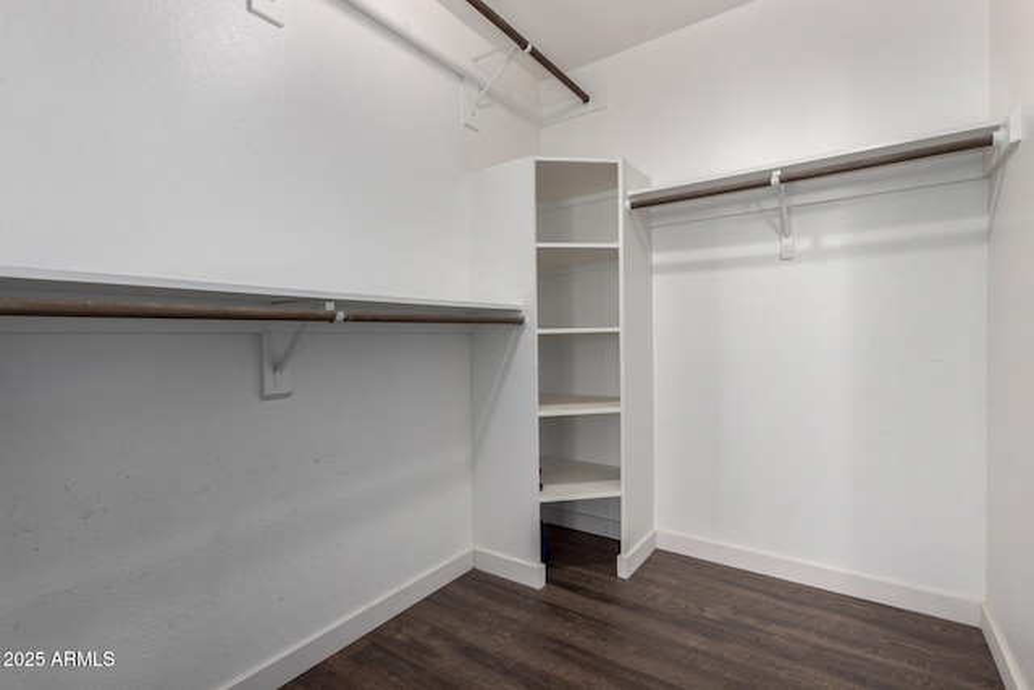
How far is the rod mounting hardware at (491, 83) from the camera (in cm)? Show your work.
Opposite edges: (515, 48), (470, 117)
Actual size ≈ 36.5 cm
Size in pixels = √((515 - 470)² + (117 - 48)²) = 82 px
Focal length ≈ 500 px
Distance from the camera = focal length × actual size / size in pixels = 500 × 36.5 / 82 = 222.6 cm
